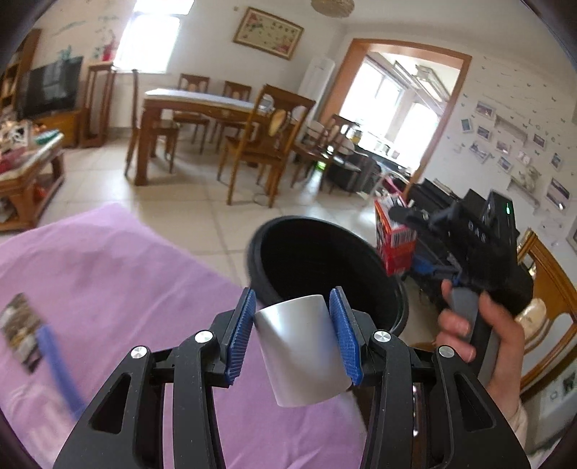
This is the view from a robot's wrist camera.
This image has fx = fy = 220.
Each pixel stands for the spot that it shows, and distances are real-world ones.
Please compute the straight-line distance between the spot at <265, 157> and the spot at <286, 390>. Answer: about 5.9 feet
What depth would a depth sensor at the camera report for the spot at <385, 134>? Answer: about 13.6 feet
Figure out whether the spot at <357, 115> or the spot at <336, 70> is nearer the camera. Answer: the spot at <336, 70>
Depth reading at the spot at <265, 157>? Answer: about 5.6 feet
Can you measure the spot at <243, 55> to the spot at <336, 70>? Answer: about 5.0 feet
Could you estimate how far the spot at <243, 55> is from the camera? Answer: about 7.6 feet
